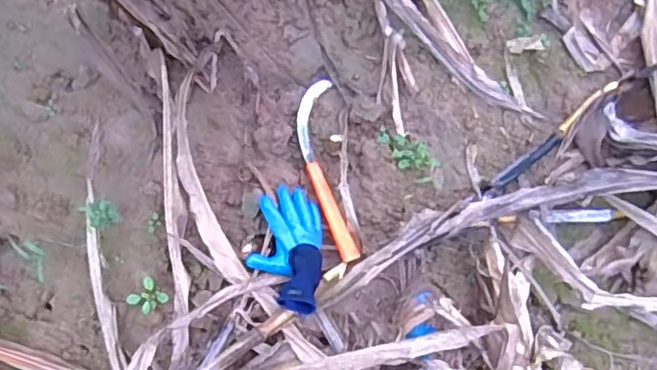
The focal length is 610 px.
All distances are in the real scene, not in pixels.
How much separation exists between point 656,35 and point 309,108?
0.697 meters

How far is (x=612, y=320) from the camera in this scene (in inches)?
46.64

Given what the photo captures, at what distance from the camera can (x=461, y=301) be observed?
1.144 m

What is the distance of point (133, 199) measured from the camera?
47.20 inches

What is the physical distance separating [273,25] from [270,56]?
0.072 meters

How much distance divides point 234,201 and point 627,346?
803mm

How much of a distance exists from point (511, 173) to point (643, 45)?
1.238 feet

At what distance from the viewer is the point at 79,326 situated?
45.13 inches

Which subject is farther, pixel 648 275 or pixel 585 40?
pixel 585 40

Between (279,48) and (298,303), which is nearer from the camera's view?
(298,303)

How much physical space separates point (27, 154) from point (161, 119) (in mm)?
282

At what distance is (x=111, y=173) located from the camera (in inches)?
47.80

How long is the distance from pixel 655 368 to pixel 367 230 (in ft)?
1.995

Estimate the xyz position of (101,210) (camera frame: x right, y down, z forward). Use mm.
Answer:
(-411, 46, 1114)

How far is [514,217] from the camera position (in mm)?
1167

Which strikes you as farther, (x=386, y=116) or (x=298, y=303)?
(x=386, y=116)

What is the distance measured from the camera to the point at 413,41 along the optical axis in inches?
49.45

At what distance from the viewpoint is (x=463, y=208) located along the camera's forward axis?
3.636 ft

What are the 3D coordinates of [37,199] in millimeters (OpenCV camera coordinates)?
(-568, 28, 1200)

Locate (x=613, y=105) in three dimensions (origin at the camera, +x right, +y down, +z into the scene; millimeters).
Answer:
(563, -157, 1210)

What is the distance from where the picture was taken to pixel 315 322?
43.63 inches
